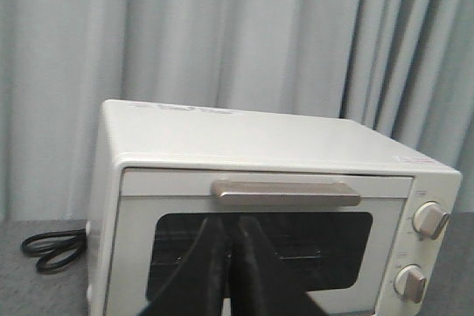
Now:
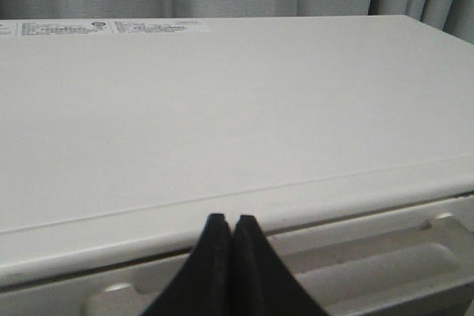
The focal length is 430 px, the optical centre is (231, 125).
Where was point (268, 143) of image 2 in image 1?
[275, 150]
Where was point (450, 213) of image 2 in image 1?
[344, 181]
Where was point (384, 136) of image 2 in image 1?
[322, 154]
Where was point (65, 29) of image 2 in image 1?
[177, 108]
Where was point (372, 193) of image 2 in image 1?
[313, 163]
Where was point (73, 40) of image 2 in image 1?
[184, 113]
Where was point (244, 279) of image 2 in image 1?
on the gripper
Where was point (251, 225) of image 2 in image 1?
on the gripper
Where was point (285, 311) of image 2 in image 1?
on the gripper
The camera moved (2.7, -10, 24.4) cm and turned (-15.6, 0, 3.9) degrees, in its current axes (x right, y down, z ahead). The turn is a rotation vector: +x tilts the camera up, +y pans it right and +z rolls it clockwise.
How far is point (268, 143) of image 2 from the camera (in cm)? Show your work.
In image 1: (275, 150)
Lens distortion: small
With the camera's turn undone = (275, 150) rotated by (15.6, 0, -3.9) degrees = (274, 28)
Disparity in y = 28 - 143 = -115 px
Pixels from centre = 28 - 125 = -97 px
Depth = (focal length · move down - pixels from centre · move ahead) / disparity = (430 · (-10) - (-97) · 24.4) / (-115) = (-4300 - (-2366.8)) / (-115) = -1933.2 / (-115) = 16.8 cm
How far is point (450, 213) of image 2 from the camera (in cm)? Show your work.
In image 1: (344, 181)
Lens distortion: small
With the camera's turn undone = (344, 181) rotated by (15.6, 0, -3.9) degrees = (344, 55)
Disparity in y = 55 - 213 = -158 px
Pixels from centre = 55 - 125 = -70 px
Depth = (focal length · move down - pixels from centre · move ahead) / disparity = (430 · (-10) - (-70) · 24.4) / (-158) = (-4300 - (-1708)) / (-158) = -2592 / (-158) = 16.4 cm
